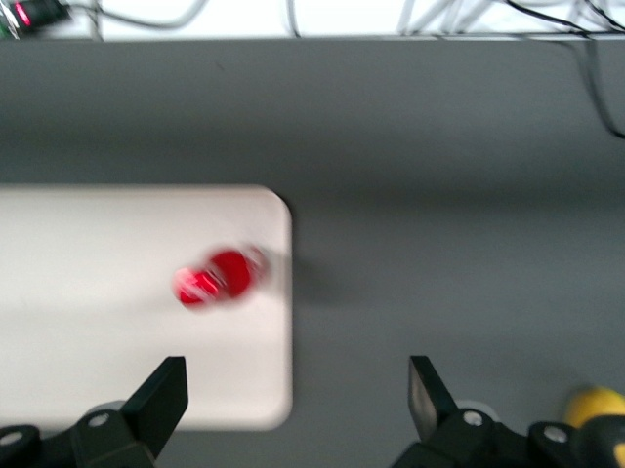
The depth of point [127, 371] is forty-three centimetres.
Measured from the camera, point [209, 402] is forty-three centimetres away.
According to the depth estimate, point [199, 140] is forty-three centimetres from the camera.
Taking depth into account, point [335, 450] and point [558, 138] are forty-five centimetres apart.
